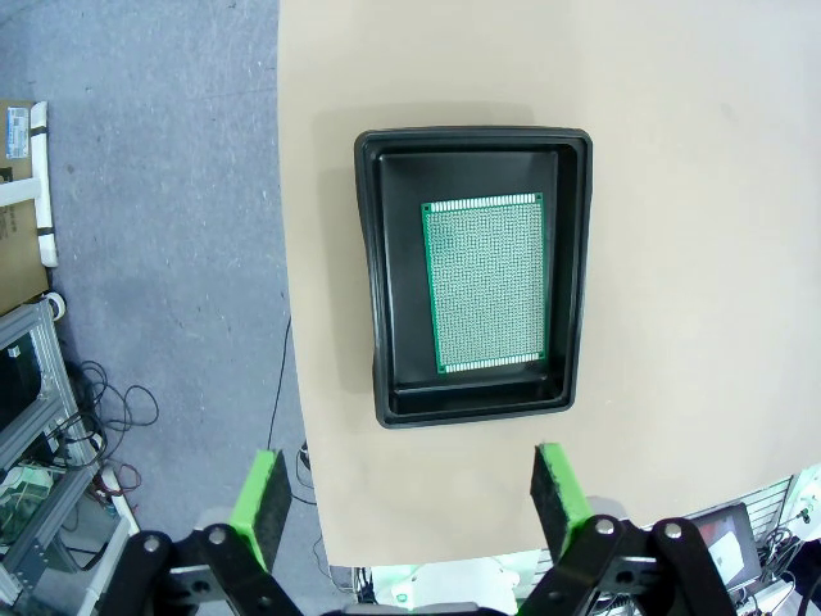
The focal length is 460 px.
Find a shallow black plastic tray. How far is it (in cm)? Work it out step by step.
Pixel: (408, 167)
Edges: (370, 280), (583, 265)
Size in the image = sqrt((583 - 370)**2 + (280 - 265)**2) = 214 px
Actual size ~ 13.2 cm
Depth = focal length * actual size / size in the image = 460 * 13.2 / 214 = 28.4 cm
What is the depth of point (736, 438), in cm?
38.8
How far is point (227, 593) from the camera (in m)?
0.081
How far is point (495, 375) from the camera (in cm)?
32.8
